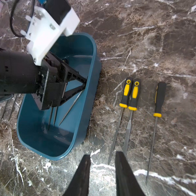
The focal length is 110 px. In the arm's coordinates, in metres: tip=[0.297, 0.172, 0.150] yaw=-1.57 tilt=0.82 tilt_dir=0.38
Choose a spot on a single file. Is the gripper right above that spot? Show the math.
Single file: pixel (159, 98)
Where the gripper would land: (127, 145)
Gap right in the image: about 0.065 m
Gap up in the image: about 0.080 m
Image right, in the arm's axes = (cos(yaw), sin(yaw)) = (cos(-1.57), sin(-1.57)) = (0.001, -1.000)
Image up, in the arm's axes = (-sin(yaw), cos(yaw)) = (1.000, 0.001)
Move = gap right * image right + gap up * image up = 0.065 * (0.001, -1.000) + 0.080 * (1.000, 0.001) = (0.080, -0.065) m
Target = tip + move = (0.297, 0.172) + (0.080, -0.065) = (0.377, 0.107) m
Distance to move = sqrt(0.080^2 + (-0.065)^2) = 0.103 m
Lined up (within 0.02 m)? 0.103 >= 0.02, so no
